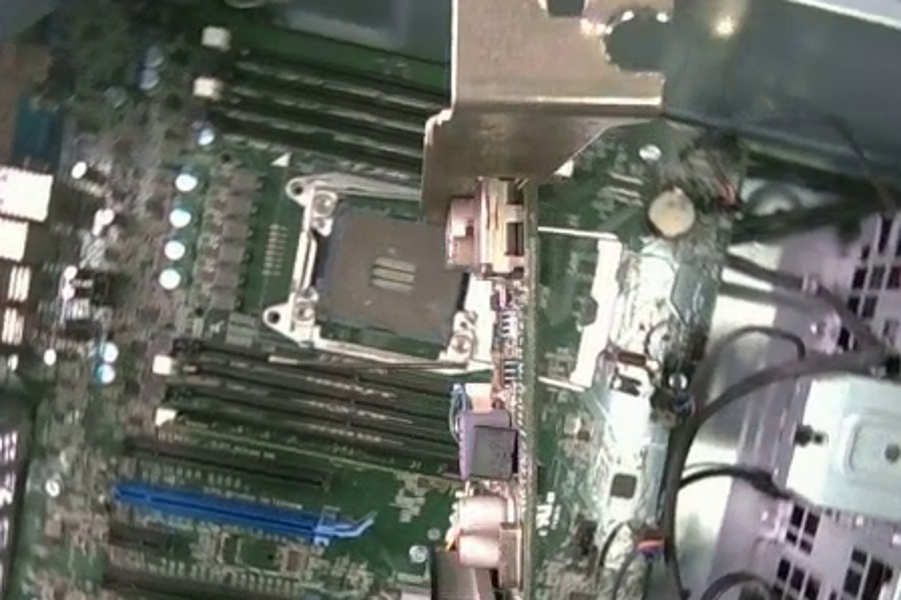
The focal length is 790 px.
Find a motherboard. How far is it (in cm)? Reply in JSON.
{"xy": [269, 368], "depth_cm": 34.5}
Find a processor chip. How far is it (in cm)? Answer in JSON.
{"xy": [386, 277], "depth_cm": 34.2}
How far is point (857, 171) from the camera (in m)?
0.351
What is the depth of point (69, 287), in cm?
33.2
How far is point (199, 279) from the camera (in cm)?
34.1
